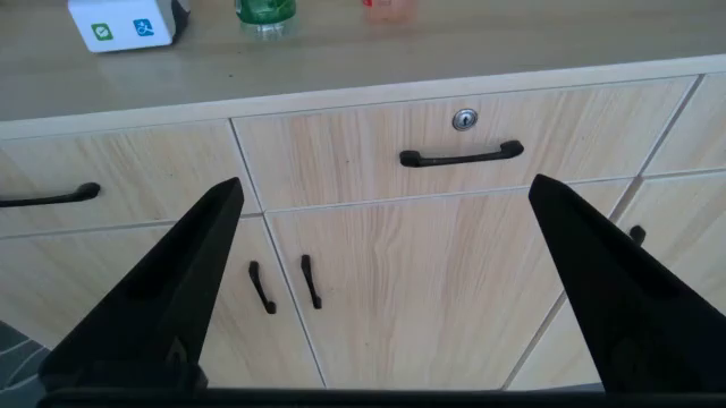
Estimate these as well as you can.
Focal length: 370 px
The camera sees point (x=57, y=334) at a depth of 44cm.
